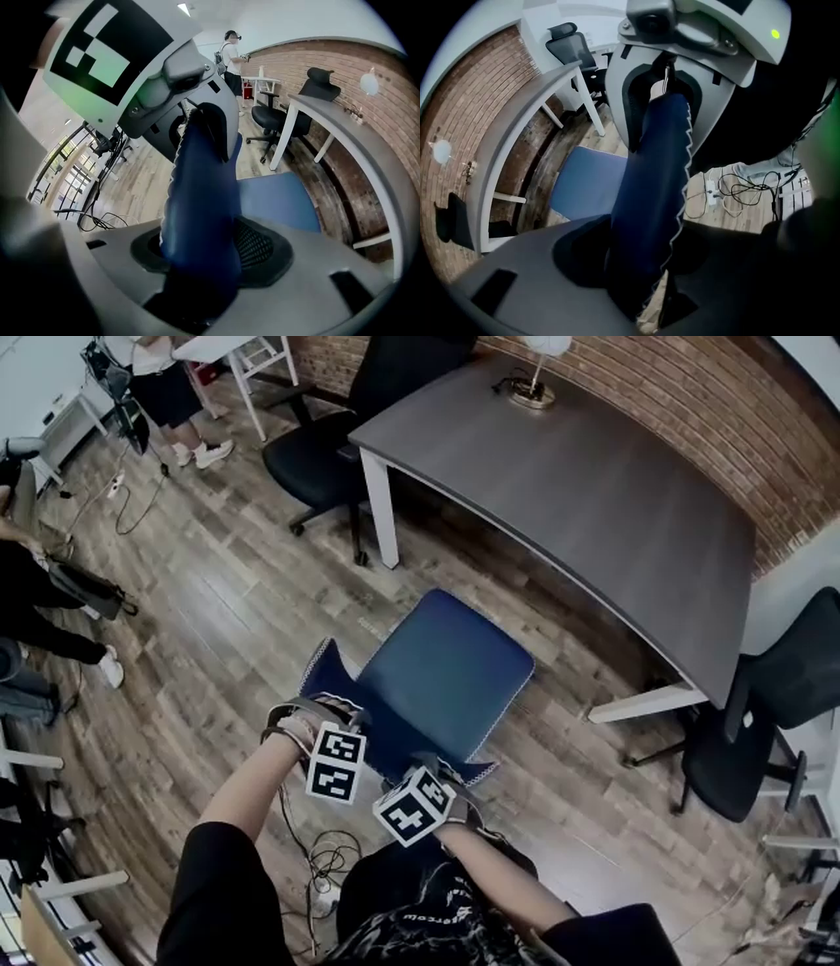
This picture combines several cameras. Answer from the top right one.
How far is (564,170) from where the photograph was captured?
51.3 centimetres

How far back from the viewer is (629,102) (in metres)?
0.079

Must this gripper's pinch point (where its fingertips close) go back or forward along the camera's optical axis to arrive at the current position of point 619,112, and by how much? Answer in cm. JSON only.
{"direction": "back", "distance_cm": 2.2}

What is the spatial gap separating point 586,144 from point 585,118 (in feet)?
1.440

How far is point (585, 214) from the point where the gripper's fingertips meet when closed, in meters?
0.433

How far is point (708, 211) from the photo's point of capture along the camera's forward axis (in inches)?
27.60

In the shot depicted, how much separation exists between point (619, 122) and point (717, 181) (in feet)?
3.615

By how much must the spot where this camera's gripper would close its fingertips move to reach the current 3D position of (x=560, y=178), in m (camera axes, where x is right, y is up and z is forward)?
(-0.416, -0.016, 0.387)

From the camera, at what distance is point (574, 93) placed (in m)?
0.987

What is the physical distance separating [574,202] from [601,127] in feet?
2.548

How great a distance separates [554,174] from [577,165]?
2.248 ft

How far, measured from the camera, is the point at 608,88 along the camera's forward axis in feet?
0.248

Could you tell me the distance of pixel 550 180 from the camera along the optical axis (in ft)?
2.992

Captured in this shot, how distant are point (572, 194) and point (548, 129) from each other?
112.4cm

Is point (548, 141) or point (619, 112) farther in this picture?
point (548, 141)

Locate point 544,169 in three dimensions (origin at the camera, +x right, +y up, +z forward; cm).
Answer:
(-103.8, -3.4, 96.4)

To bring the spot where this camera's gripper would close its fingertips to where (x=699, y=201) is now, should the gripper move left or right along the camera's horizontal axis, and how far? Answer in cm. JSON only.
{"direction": "right", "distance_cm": 59.8}

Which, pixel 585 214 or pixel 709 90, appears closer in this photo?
pixel 709 90

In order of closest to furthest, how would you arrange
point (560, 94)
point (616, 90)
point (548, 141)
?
point (616, 90) < point (560, 94) < point (548, 141)

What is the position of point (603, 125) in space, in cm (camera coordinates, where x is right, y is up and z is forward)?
(-33.1, 50.5, 111.7)

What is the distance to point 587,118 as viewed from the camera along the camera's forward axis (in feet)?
3.711

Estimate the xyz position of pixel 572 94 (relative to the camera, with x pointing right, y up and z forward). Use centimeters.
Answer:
(-73.6, 90.1, 96.3)

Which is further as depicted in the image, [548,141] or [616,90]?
[548,141]

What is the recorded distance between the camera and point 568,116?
1.217 meters

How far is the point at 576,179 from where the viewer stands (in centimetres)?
49.3

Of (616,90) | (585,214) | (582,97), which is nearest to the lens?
(616,90)

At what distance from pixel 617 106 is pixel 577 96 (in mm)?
1479
